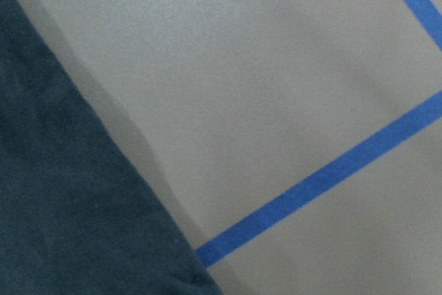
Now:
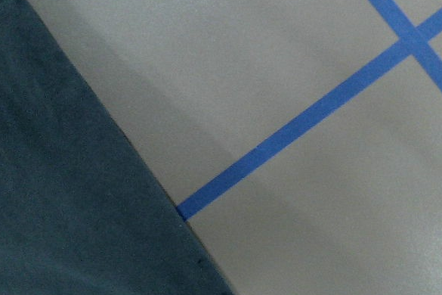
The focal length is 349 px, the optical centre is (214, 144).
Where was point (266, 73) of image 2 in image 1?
[300, 106]
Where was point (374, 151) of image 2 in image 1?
[427, 208]
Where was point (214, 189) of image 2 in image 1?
[229, 241]
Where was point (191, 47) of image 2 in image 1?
[213, 69]
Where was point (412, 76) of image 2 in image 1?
out of view
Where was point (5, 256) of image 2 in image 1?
out of view
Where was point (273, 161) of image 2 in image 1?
[303, 212]
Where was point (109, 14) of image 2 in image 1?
[119, 25]
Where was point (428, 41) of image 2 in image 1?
out of view
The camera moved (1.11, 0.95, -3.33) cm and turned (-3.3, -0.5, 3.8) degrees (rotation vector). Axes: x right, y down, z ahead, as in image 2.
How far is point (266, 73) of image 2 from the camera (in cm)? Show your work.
Match in image 1: (300, 106)
Lens distortion: small
With the camera's turn undone = (300, 106) rotated by (3.3, 0.5, -3.8) degrees = (301, 80)
Parallax in x = 301 − 266 = 35 px
Pixels from centre = 301 − 214 = 87 px
Depth = (focal length × move right − pixels from centre × move ahead) ÷ parallax = (349 × 1.11 − 87 × (-3.33)) ÷ 35 = (387.39 − (-289.71)) ÷ 35 = 677.1 ÷ 35 = 19.3 cm
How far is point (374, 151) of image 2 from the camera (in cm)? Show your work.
Match in image 1: (427, 208)
Lens distortion: small
With the camera's turn undone = (427, 208) rotated by (3.3, 0.5, -3.8) degrees = (433, 173)
Parallax in x = 433 − 374 = 59 px
Pixels from centre = 433 − 214 = 219 px
Depth = (focal length × move right − pixels from centre × move ahead) ÷ parallax = (349 × 1.11 − 219 × (-3.33)) ÷ 59 = (387.39 − (-729.27)) ÷ 59 = 1116.66 ÷ 59 = 18.9 cm
